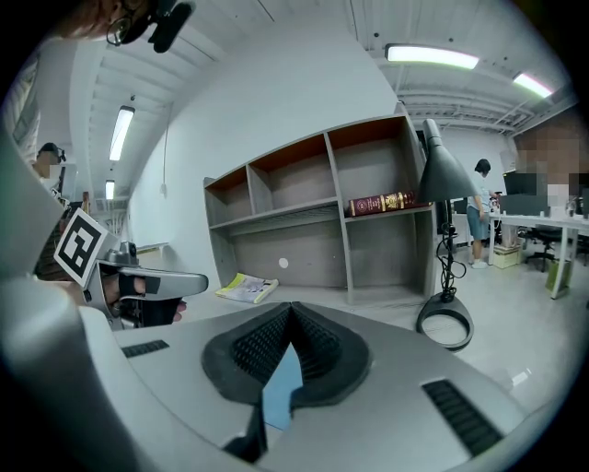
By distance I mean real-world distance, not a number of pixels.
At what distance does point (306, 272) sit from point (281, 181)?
1.385 ft

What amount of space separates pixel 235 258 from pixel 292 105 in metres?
0.875

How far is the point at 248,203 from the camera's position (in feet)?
2.226

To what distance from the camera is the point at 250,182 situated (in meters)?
0.504

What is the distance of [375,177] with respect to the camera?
438mm

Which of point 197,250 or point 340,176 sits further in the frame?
point 197,250

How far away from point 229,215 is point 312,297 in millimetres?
608

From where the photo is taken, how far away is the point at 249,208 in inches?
26.74

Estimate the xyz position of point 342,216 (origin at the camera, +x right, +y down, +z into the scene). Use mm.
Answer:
(137, -51, 382)

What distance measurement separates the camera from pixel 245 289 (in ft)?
2.020

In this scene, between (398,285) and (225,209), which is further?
(225,209)

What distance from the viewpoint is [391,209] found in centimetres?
31.2

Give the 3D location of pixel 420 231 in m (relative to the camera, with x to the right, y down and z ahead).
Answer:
(0.411, -0.007, 0.365)

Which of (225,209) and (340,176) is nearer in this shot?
(340,176)

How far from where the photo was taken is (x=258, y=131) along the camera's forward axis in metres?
0.634

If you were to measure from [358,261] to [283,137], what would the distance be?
2.103 feet

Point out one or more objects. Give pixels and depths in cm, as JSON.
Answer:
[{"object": "red book", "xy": [379, 204], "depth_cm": 31.9}]

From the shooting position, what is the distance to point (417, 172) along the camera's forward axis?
313 millimetres
